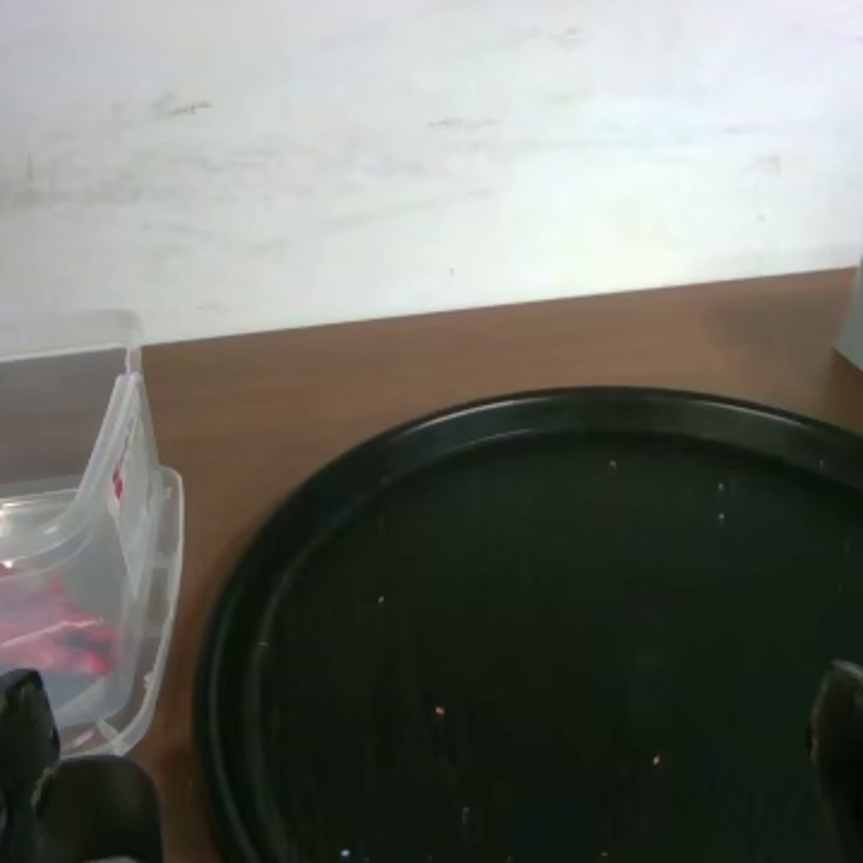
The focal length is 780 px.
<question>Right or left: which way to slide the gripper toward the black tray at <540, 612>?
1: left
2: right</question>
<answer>2</answer>
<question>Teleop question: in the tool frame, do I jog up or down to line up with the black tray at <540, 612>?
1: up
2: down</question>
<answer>2</answer>
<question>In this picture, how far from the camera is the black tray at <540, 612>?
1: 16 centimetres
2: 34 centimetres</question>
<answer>2</answer>
